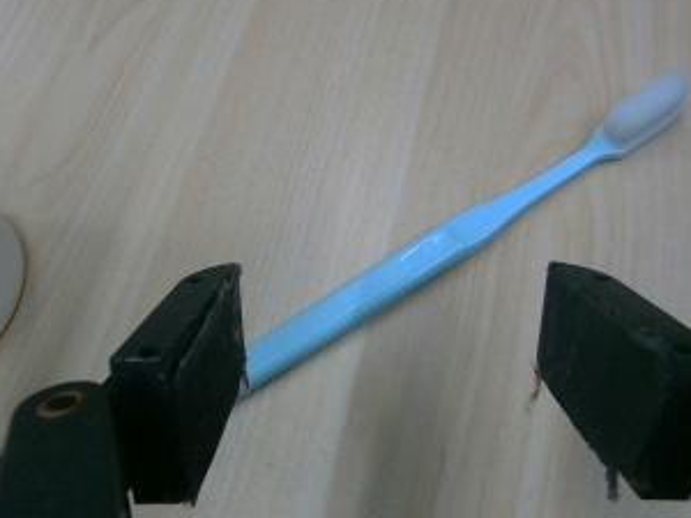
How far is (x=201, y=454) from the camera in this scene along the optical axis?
77 mm

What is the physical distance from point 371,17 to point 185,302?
0.156 metres

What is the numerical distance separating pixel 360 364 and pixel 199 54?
0.470ft

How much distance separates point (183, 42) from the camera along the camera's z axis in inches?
8.22

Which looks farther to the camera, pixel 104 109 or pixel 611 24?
pixel 104 109

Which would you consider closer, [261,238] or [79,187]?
[261,238]

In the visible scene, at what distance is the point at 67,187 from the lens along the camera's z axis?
194 mm

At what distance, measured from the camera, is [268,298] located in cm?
16.3

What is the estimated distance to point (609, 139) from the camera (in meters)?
0.154

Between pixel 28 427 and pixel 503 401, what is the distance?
4.53 inches

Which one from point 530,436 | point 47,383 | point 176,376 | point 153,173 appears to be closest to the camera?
point 176,376

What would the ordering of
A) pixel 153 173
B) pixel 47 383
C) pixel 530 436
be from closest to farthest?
pixel 530 436, pixel 47 383, pixel 153 173

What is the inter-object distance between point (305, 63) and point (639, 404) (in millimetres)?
167

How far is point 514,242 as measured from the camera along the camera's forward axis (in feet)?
0.503

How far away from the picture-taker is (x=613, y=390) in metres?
0.074

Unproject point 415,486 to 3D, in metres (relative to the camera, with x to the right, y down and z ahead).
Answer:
(0.019, 0.062, 0.135)

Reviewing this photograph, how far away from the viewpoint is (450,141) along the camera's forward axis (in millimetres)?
169

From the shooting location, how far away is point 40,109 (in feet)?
0.694

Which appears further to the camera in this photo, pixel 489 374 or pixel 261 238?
pixel 261 238

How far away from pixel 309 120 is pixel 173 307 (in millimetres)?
119

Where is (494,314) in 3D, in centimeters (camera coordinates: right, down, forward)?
(4.4, 1.6, 14.7)

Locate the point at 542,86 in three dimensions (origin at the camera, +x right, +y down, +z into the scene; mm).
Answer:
(68, -59, 170)
